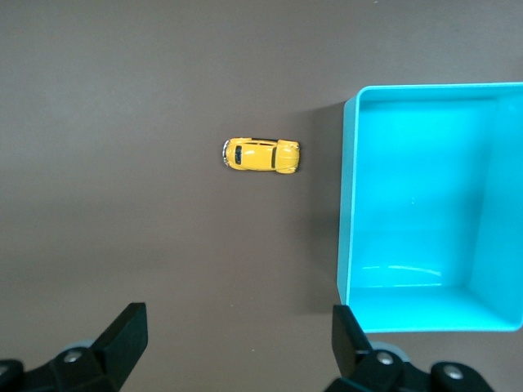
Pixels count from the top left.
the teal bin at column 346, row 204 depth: 42.7 centimeters
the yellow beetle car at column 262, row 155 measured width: 4.5 centimeters
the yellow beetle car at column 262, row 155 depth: 44.2 centimeters
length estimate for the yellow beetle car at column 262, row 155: 11.2 centimeters
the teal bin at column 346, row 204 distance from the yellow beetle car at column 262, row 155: 13.3 centimeters
